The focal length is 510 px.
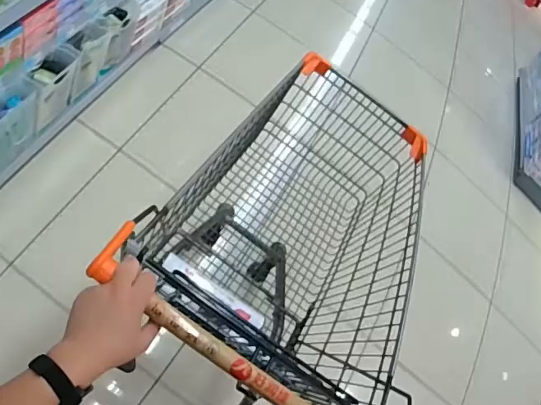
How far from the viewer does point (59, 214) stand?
1577 millimetres

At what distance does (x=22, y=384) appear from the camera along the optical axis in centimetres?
42.3

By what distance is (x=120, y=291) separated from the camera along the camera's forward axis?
52.6 cm

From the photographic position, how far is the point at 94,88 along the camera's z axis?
170.4cm

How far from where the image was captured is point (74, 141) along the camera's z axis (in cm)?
167.7

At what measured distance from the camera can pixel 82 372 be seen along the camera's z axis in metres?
0.466

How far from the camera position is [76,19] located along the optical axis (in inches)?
57.53

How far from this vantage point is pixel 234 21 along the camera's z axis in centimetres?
261.6

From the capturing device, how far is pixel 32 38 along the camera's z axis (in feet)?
4.203
